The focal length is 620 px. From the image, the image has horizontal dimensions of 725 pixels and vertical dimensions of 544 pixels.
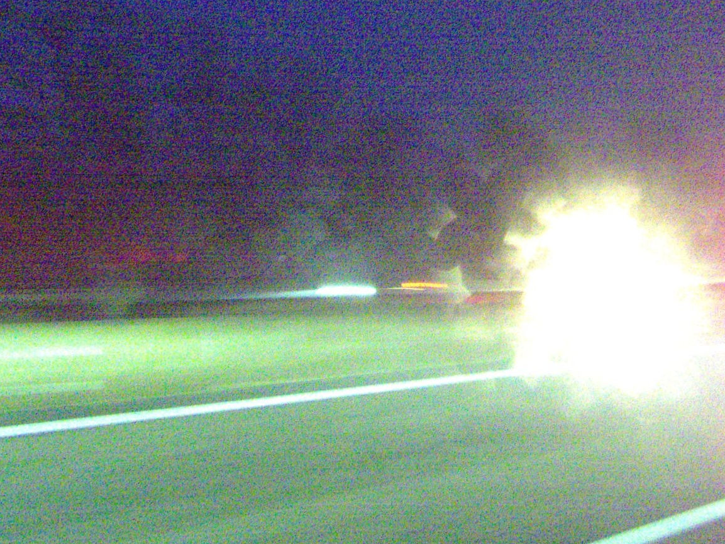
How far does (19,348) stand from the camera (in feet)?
20.7

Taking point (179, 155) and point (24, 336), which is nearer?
point (24, 336)

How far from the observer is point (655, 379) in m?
7.05

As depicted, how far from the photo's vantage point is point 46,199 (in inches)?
1421

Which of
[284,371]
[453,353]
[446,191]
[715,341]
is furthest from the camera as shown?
[446,191]

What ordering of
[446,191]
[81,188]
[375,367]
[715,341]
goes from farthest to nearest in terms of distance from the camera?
[446,191] → [81,188] → [715,341] → [375,367]

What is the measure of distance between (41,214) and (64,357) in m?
33.1

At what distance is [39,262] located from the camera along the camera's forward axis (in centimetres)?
3567

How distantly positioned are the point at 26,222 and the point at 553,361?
3463cm

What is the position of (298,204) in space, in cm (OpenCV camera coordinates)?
(-608, -630, 6038)

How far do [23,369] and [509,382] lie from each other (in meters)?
5.03

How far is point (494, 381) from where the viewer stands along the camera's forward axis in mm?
7043

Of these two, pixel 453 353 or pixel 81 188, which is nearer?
pixel 453 353

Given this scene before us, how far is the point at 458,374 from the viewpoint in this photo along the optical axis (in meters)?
7.67

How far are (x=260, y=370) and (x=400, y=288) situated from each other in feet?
16.1

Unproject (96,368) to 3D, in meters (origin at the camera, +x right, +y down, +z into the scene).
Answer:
(-2.72, 0.95, 6.57)

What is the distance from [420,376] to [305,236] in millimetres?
52454

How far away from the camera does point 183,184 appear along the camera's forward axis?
1473 inches

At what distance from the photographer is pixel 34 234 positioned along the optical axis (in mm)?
35241

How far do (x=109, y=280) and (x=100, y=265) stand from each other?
6.29 meters

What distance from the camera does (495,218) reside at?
217 feet

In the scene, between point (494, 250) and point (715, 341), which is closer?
point (715, 341)

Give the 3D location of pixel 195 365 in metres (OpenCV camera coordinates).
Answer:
(-1.83, 0.99, 7.00)
